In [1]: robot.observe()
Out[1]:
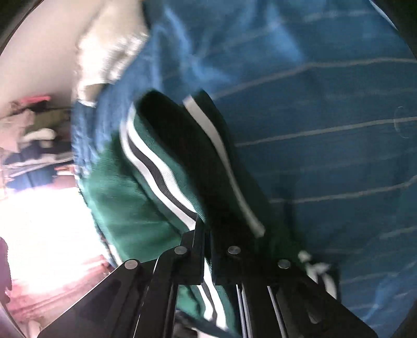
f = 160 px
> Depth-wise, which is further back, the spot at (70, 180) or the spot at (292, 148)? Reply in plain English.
I'd go with the spot at (70, 180).
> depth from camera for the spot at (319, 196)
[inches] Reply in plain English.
I'd say 5.4 inches.
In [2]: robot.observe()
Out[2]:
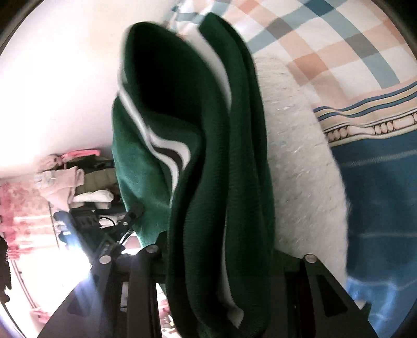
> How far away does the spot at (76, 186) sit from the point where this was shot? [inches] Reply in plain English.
Close to 45.3 inches.
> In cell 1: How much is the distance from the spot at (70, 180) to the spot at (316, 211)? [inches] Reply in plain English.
Around 82.5 inches.
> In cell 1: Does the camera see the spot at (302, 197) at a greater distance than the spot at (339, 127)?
yep
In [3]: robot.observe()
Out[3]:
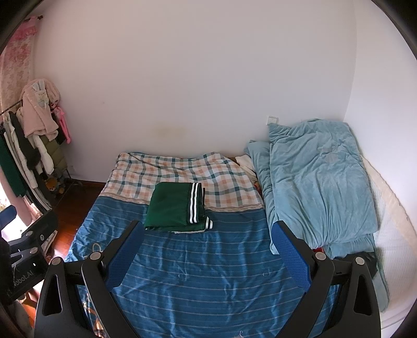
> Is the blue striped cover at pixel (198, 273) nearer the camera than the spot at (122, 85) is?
yep
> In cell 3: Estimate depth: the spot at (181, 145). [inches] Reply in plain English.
The spot at (181, 145) sits about 54.6 inches away.
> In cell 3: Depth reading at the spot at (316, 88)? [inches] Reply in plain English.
38.3 inches or so.
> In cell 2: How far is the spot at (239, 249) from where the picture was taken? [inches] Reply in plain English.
Its depth is about 2.5 inches.
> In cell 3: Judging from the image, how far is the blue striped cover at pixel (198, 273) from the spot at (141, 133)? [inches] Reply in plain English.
Somewhere around 46.0 inches.
